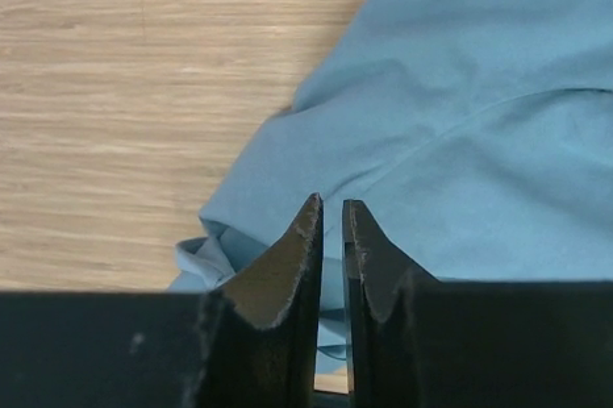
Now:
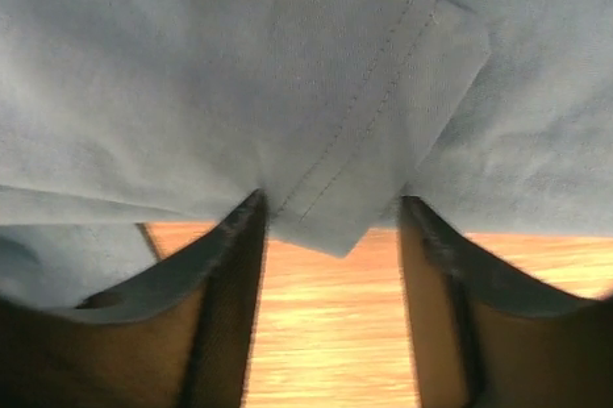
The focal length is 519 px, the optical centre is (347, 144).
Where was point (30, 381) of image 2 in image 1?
on the gripper
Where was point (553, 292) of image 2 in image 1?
on the gripper
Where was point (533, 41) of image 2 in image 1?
out of view
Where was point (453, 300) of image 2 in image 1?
on the gripper
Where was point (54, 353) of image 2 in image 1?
on the gripper
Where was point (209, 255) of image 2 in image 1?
on the gripper
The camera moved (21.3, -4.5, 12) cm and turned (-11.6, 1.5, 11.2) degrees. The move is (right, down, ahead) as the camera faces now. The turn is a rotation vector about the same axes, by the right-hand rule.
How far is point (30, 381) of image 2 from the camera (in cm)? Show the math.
In image 1: it moves with the camera, so can't triangulate
Depth ≈ 4.1 cm
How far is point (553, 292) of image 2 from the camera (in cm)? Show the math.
In image 1: it moves with the camera, so can't triangulate
Depth ≈ 8.1 cm
